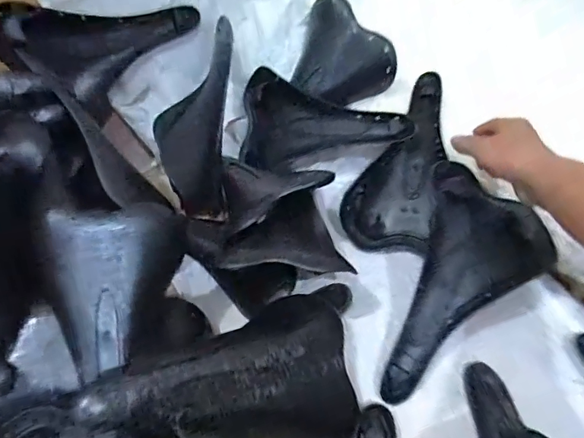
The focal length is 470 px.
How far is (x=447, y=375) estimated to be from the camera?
1.606 ft

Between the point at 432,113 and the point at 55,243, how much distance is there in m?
0.47

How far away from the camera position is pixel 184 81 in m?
0.70

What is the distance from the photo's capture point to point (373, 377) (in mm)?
487

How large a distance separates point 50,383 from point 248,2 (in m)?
0.54

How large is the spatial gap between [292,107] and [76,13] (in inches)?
11.60

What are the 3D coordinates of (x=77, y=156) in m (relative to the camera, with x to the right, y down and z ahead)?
(-0.252, -0.073, 0.549)

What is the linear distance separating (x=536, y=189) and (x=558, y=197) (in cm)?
2.2

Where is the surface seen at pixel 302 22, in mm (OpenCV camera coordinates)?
(15, -286, 681)

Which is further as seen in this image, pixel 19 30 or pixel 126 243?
pixel 19 30

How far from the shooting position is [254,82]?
26.43 inches

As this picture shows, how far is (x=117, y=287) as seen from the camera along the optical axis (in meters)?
0.44

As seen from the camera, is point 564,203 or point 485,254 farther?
point 485,254

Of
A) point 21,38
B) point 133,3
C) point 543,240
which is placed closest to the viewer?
point 543,240

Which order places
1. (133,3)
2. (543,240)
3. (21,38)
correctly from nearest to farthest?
(543,240) → (21,38) → (133,3)

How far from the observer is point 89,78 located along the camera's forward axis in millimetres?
621

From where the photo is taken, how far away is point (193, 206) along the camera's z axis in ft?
2.01

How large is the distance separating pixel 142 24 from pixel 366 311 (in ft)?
1.56

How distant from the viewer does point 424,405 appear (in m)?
0.47

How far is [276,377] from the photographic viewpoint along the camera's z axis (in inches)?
16.64

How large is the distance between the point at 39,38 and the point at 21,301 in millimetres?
312

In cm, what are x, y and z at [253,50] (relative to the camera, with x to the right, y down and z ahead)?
(-5.7, -25.3, 70.0)

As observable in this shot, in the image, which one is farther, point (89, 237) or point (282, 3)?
point (282, 3)
